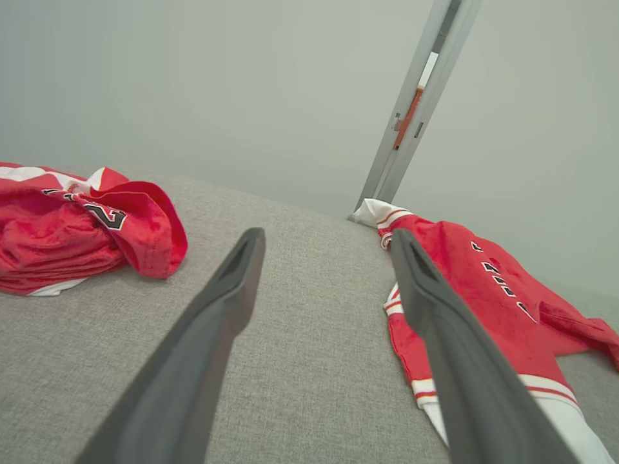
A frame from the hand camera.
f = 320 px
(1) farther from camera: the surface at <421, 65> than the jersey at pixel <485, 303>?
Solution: Yes
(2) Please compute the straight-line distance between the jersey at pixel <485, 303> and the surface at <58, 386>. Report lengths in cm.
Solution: The distance is about 34.7 cm.
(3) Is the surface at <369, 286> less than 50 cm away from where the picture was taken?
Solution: Yes
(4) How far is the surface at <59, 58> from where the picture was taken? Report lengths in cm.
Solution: Estimated at 64.7 cm.
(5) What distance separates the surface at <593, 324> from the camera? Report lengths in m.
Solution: Maybe 0.333 m.
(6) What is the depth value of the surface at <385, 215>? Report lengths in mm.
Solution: Around 457 mm.
